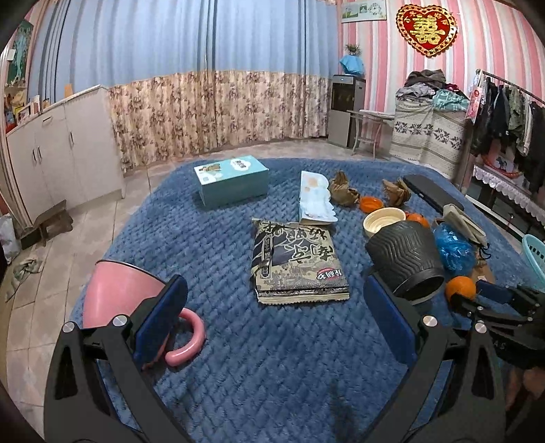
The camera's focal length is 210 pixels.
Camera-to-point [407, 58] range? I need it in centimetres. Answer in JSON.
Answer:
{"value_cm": 160.4}
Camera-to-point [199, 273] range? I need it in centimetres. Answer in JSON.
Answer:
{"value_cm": 21.0}
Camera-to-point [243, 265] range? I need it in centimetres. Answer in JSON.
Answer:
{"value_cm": 22.3}
